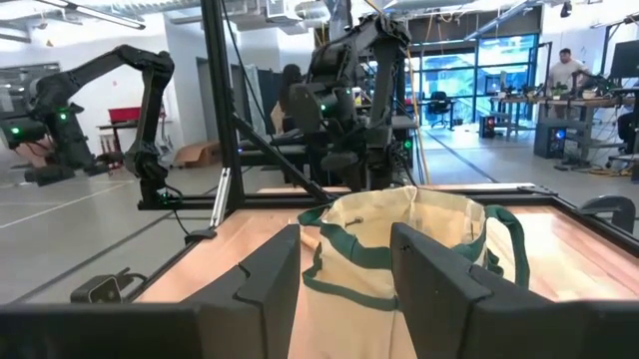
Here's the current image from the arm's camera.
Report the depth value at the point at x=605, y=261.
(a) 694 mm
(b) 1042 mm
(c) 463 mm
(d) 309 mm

(c) 463 mm

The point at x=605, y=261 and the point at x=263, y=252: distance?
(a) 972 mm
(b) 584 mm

(b) 584 mm

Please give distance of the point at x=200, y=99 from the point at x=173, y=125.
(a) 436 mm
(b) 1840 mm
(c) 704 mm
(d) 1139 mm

(c) 704 mm

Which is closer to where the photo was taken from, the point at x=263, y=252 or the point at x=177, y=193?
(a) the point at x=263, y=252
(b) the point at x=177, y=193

(a) the point at x=263, y=252

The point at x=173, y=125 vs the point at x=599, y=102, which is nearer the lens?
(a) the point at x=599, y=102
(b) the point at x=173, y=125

(a) the point at x=599, y=102

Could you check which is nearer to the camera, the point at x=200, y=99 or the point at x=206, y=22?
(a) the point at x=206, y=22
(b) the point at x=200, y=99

(a) the point at x=206, y=22

